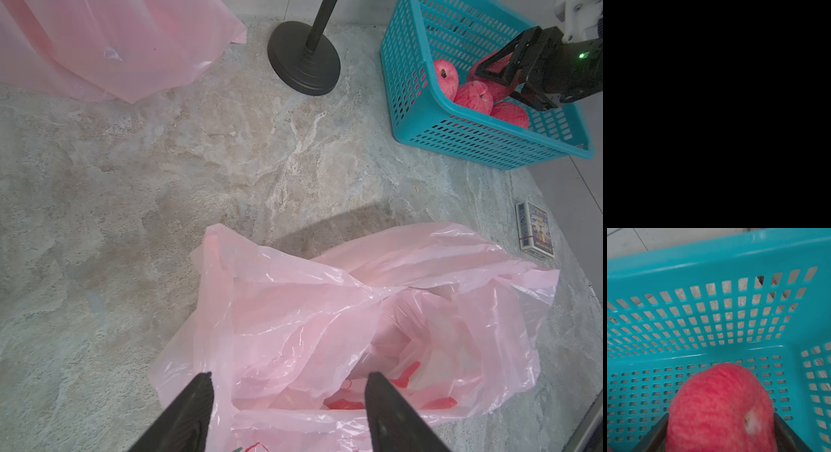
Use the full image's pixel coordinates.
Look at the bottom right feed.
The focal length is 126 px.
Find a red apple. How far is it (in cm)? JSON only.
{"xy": [721, 406], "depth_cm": 6.7}
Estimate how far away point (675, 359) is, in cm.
16.8
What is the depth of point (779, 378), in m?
0.149
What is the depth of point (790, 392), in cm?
14.4
